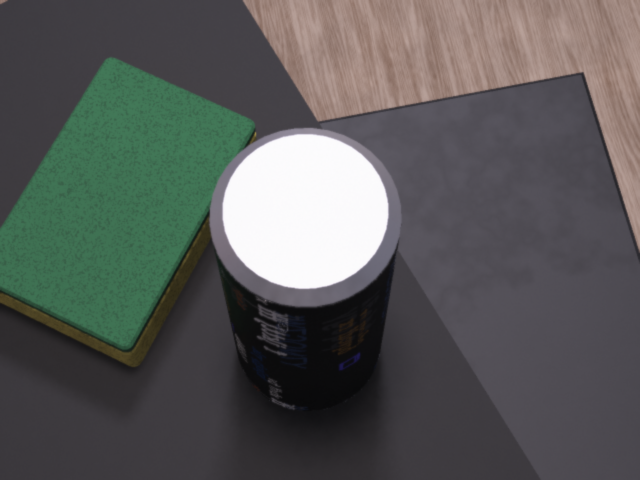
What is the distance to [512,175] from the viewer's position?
1.649 ft

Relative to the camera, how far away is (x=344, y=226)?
351 mm

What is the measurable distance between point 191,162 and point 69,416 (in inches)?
4.03

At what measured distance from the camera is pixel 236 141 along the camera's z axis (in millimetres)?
478

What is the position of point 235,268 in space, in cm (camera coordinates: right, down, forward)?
(-2.3, 0.8, 35.0)

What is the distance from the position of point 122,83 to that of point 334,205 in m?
0.16

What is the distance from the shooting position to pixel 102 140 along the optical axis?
1.569 feet

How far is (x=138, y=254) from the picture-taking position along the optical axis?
1.518ft

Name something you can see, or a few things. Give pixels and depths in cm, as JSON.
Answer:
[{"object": "sponge", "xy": [119, 210], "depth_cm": 46.9}]

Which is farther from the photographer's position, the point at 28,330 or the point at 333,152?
the point at 28,330

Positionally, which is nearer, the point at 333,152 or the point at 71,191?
the point at 333,152

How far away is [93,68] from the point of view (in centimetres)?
51.8

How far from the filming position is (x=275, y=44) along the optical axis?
1378mm

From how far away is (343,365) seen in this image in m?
0.41

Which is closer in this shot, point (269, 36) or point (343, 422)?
point (343, 422)

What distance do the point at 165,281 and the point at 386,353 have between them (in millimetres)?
86

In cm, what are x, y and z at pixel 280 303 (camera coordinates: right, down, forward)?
(-1.1, 1.7, 34.8)

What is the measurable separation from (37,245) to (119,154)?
0.04 m
